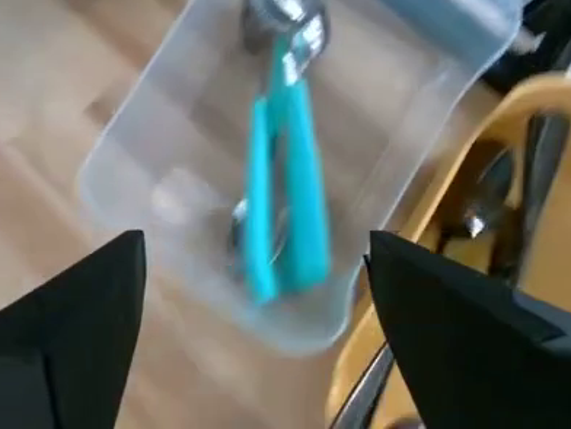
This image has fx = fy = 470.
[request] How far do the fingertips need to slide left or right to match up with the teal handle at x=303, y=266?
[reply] Right 3.6 cm.
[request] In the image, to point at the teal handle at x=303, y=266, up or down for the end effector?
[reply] Down.
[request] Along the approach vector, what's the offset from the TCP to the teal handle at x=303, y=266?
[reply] About 12.4 cm.
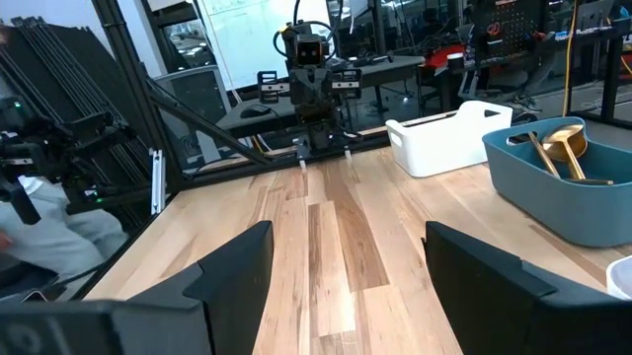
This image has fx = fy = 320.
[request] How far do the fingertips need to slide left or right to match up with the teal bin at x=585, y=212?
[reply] Right 23.8 cm.
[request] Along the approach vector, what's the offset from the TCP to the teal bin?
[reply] About 17.4 cm.
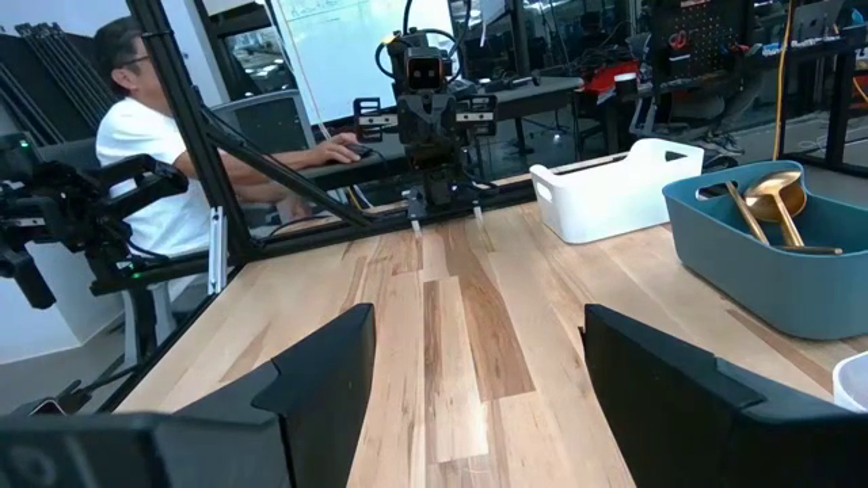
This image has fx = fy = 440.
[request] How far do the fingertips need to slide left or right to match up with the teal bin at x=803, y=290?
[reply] Right 23.7 cm.
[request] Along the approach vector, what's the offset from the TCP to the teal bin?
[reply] About 17.4 cm.
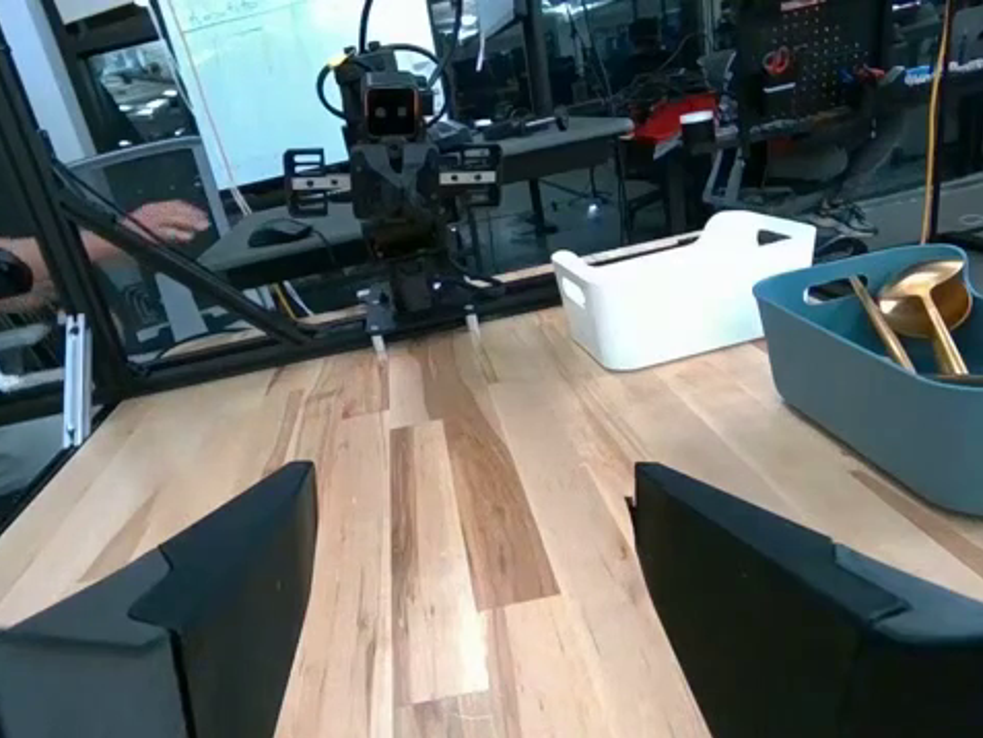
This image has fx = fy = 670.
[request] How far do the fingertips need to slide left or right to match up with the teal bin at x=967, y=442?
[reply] Right 23.7 cm.
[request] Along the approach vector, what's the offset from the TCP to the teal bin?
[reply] About 17.4 cm.
